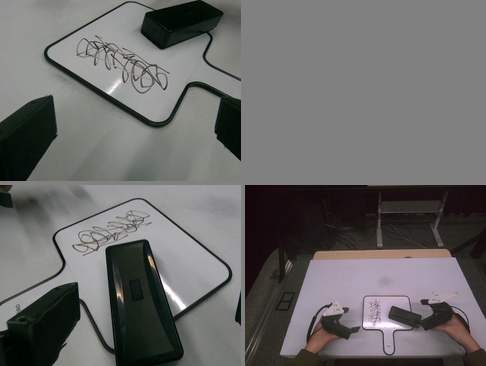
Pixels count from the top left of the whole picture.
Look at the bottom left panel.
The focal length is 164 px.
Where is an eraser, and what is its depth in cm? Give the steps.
Position in the image: (141, 301)
Edge pixels: (110, 306), (167, 300)
Span in the image = sqrt((167 - 110)**2 + (306 - 300)**2) = 57 px
Real span ~ 4.8 cm
Depth = focal length * real span / span in the image = 164 * 4.8 / 57 = 13.8 cm
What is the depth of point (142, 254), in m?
0.170
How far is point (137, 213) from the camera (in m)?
0.258
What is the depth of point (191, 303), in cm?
16.7
